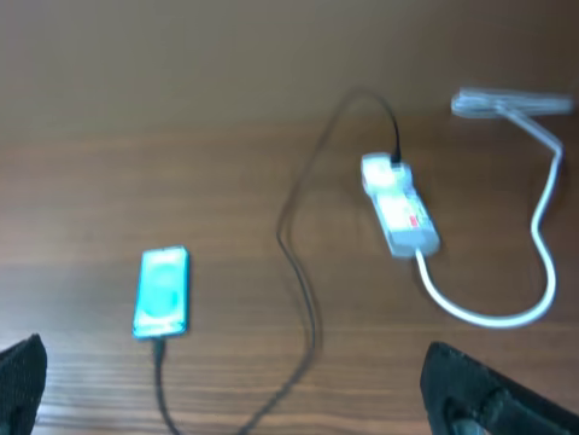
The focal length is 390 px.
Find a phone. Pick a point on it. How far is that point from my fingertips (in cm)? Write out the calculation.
Where the fingertips would meet: pixel (233, 360), depth ≈ 9.5 cm
Phone: pixel (163, 276), depth ≈ 56.0 cm
Ahead = object depth - fingertip depth = 56.0 - 9.5 = 46.5 cm
Right of the fingertips ≈ -10.1 cm
Down from the fingertips ≈ 5.1 cm
Straight-line distance = √(ahead² + right² + down²) = √(46.5² + (-10.1)² + 5.1²) = 47.9 cm
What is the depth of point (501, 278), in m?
0.498
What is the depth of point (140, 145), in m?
0.850
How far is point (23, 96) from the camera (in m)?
0.847
